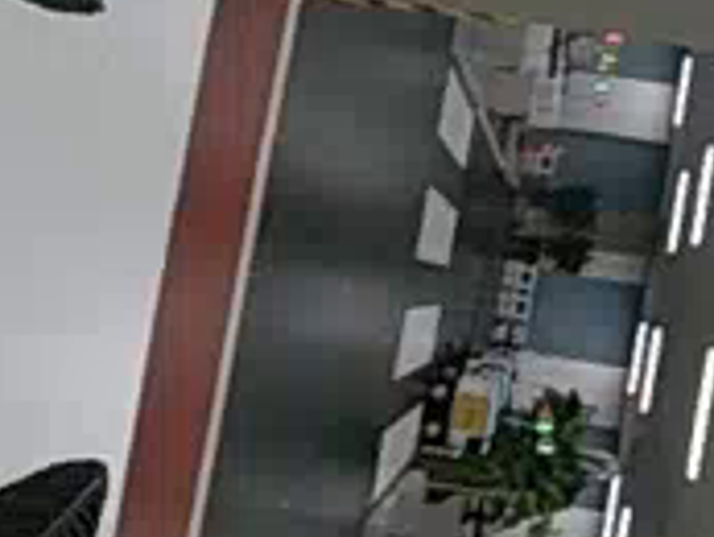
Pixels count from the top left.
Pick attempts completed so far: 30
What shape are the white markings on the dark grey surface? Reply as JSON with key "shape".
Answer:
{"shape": "four-sided"}
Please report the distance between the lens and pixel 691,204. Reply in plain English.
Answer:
11.25 m or so.
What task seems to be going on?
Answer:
No clear task is visible; the camera is just viewing the room sideways.
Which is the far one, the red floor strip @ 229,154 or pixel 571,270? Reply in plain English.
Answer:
Pixel 571,270, it's more distant.
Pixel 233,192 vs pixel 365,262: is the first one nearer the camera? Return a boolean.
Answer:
true
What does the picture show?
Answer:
A blurry, sideways view of an indoor space with a pale surface, a reddish strip, a dark grey area with white patches, green plants and bright ceiling lights.
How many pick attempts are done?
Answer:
30 pick attempts
